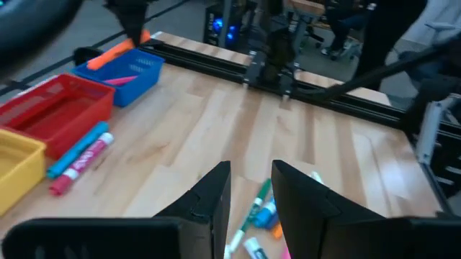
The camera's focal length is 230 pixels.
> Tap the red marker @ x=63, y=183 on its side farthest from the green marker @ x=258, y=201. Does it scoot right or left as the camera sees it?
right
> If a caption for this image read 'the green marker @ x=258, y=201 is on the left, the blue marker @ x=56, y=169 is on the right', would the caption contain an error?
yes
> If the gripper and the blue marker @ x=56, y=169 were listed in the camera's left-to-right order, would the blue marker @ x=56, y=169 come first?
yes
